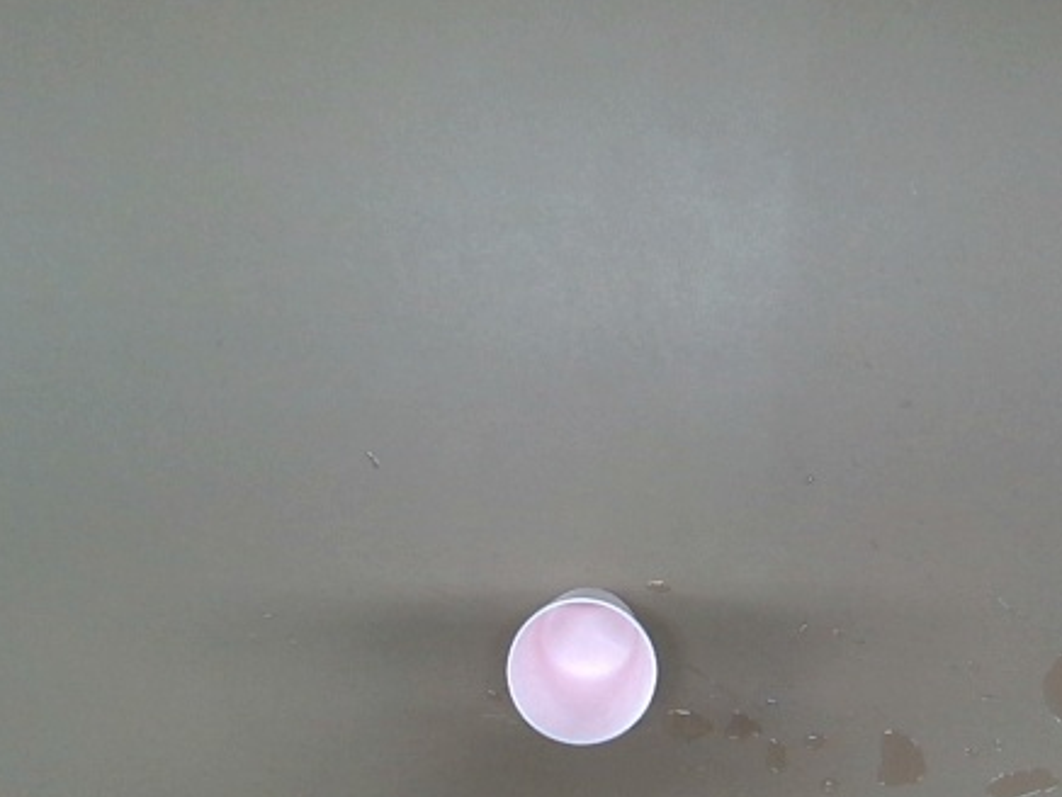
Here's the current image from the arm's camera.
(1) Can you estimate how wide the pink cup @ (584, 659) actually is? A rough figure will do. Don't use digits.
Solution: nine centimetres
